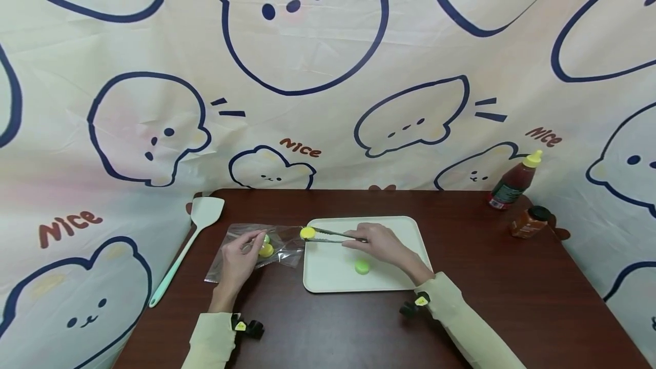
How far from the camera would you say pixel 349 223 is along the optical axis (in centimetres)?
62.5

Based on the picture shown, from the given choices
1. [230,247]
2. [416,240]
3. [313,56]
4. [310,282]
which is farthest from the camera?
[416,240]

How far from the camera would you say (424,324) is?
1.641ft

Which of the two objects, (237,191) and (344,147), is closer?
(344,147)

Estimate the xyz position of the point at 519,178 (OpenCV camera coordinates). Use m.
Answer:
(0.480, -0.019, 0.633)

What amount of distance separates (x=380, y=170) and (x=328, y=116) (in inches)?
10.96

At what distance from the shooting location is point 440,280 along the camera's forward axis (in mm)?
453

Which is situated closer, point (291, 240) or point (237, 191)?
point (291, 240)

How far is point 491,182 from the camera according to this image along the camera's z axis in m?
0.745

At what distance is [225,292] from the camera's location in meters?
0.478

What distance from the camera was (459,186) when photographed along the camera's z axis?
0.762 meters

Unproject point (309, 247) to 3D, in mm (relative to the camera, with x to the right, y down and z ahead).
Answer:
(-62, 178, 623)

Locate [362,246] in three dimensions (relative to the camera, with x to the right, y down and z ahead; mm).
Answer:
(62, 149, 535)

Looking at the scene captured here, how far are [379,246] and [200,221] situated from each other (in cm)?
49.3

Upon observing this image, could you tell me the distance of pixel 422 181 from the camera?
0.745 metres

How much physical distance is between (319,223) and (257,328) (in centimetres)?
28.3

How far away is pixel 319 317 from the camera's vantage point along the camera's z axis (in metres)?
0.509

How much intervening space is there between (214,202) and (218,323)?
36.2 centimetres

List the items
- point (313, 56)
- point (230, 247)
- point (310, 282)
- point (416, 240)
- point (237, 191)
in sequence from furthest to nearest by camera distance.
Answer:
point (237, 191), point (416, 240), point (310, 282), point (230, 247), point (313, 56)

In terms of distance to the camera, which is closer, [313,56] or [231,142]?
[313,56]

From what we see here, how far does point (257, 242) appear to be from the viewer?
0.546m

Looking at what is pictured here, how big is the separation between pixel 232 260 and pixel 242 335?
16.3 cm

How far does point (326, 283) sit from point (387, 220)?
0.238 meters
